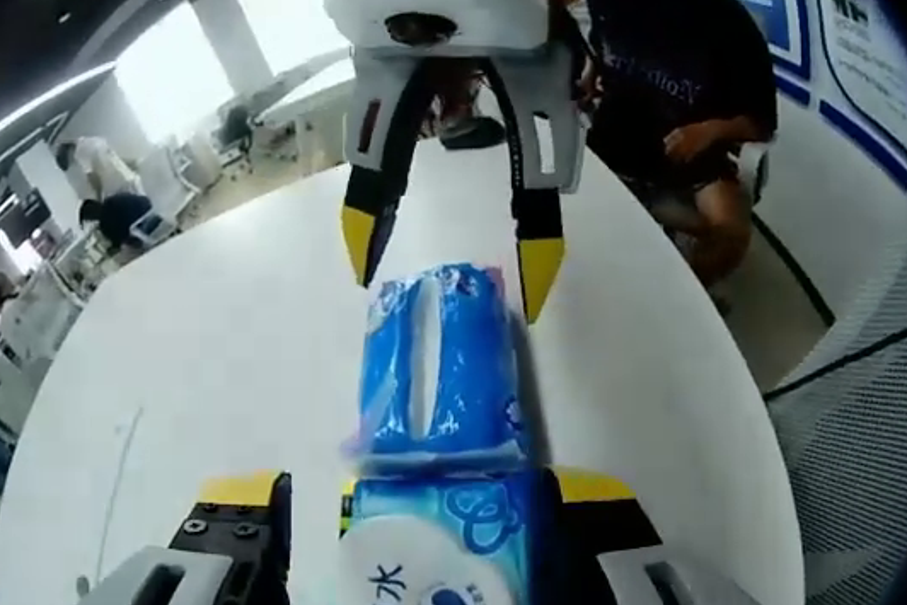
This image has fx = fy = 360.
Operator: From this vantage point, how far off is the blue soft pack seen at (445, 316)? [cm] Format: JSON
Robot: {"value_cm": 19.5}
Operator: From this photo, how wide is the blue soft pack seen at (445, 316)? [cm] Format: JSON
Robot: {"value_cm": 8.2}
